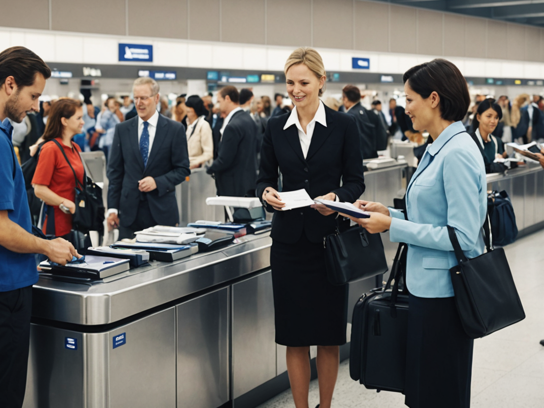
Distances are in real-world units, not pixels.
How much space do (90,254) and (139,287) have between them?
0.52 m

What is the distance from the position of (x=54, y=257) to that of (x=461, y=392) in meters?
1.51

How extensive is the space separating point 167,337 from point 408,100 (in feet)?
4.74

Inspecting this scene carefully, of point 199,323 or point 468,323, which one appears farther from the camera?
point 199,323

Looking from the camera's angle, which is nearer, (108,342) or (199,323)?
(108,342)

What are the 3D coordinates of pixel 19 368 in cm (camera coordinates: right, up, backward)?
(-92, -60, -269)

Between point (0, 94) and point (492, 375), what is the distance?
344 centimetres

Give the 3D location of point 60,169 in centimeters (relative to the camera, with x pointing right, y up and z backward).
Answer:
(-131, 22, -464)

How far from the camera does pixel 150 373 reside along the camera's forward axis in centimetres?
321

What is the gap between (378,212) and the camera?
291 cm

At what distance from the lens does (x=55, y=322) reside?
3.02m

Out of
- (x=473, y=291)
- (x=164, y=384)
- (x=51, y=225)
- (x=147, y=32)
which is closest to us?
(x=473, y=291)

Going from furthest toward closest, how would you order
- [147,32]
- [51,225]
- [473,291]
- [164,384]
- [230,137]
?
[147,32], [230,137], [51,225], [164,384], [473,291]

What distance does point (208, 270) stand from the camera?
3.57 meters

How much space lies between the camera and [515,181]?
995 centimetres

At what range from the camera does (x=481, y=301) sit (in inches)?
102

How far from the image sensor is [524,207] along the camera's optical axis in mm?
10299

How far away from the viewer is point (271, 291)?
4131mm

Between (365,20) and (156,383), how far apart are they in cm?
1971

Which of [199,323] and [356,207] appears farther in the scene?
[199,323]

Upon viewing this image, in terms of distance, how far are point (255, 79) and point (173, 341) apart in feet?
52.5

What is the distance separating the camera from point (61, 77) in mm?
14969

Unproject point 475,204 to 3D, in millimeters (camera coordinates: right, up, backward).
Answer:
(670, -1, -2595)
